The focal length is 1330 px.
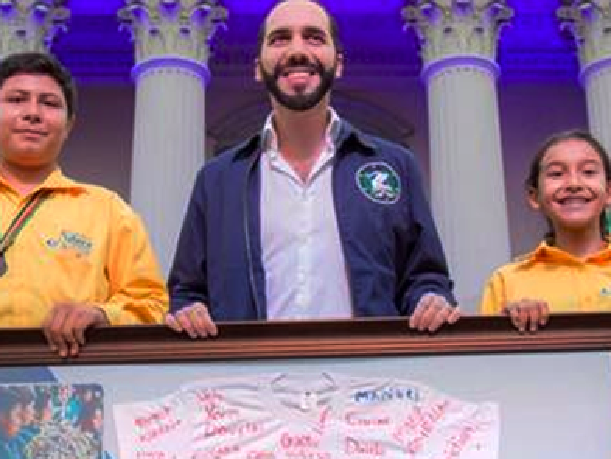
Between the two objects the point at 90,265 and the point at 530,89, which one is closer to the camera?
the point at 90,265

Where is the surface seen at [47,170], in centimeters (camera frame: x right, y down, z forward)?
(-85, -19, 433)

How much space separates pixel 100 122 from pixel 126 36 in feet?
5.86

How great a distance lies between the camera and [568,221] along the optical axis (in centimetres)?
480

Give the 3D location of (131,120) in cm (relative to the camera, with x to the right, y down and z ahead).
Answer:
(-314, -196, 2371)

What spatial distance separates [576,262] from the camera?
4726 millimetres

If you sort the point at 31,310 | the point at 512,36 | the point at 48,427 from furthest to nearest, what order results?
the point at 512,36, the point at 31,310, the point at 48,427

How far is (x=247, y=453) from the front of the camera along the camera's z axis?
298 centimetres

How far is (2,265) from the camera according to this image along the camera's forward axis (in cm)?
395

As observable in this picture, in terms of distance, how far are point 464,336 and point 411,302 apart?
131cm

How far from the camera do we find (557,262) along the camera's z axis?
4.80 metres

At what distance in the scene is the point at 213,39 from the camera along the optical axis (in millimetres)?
22211

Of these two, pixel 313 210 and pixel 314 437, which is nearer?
pixel 314 437

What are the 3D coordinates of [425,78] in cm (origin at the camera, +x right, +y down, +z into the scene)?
(180, -228, 1998)

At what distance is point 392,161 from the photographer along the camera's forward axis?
457cm

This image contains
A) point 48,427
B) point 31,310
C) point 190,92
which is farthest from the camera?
point 190,92

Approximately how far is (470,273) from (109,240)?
14.3m

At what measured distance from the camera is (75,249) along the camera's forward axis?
405cm

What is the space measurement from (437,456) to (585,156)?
6.98 ft

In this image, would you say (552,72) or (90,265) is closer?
(90,265)

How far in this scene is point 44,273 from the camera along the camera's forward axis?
396cm

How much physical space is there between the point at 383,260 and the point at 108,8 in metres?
17.2

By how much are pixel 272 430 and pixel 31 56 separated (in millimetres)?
1824
